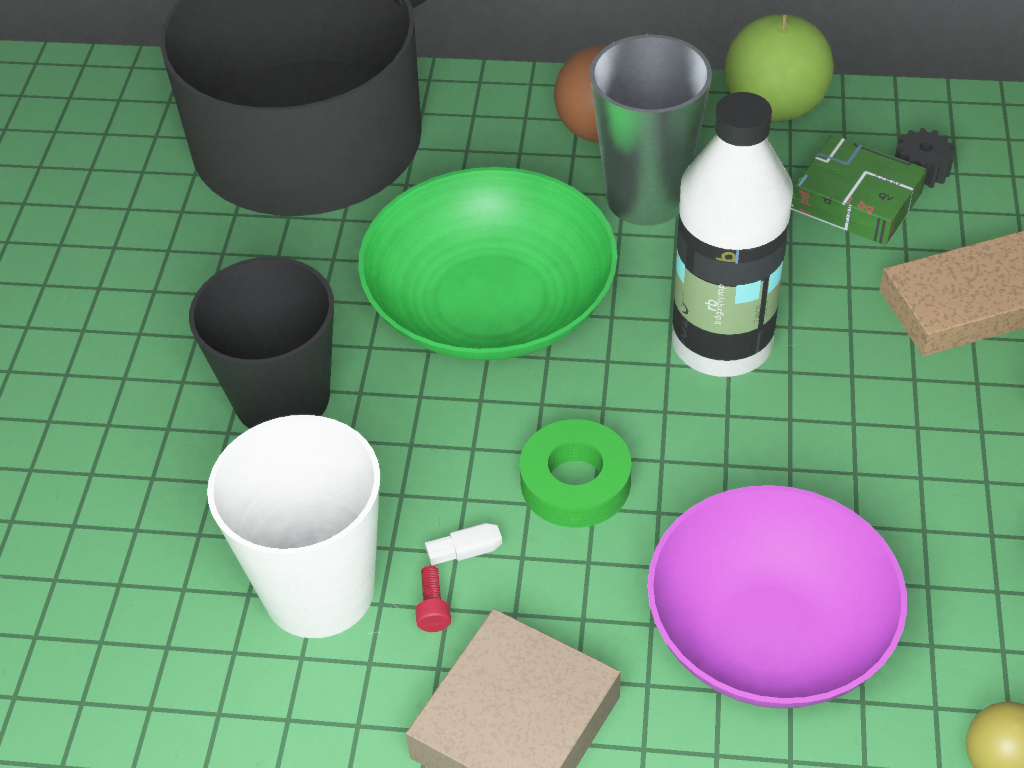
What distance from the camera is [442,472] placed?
955mm

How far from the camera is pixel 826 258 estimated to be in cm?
105.6

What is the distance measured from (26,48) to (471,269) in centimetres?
42.5

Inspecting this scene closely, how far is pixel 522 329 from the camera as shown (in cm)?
102.0

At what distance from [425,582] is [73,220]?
1.310 feet

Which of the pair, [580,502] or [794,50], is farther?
[794,50]

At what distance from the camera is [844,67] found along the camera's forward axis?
149.4 cm

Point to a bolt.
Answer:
(432, 604)

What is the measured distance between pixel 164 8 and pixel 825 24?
617mm

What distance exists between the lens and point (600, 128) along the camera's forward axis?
1.033 meters

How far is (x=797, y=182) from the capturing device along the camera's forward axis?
1070mm

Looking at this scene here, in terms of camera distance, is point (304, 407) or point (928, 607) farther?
point (304, 407)

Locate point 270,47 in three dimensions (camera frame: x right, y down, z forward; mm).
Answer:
(-177, -247, 1185)

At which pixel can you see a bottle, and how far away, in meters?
[731, 243], 0.906 meters

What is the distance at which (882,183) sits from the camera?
1066mm

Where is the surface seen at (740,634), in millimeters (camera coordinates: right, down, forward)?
(123, 135, 872)

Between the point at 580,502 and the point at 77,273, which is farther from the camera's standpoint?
the point at 77,273

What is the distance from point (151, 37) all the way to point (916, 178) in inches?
31.94

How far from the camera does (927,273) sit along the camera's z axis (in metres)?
1.014
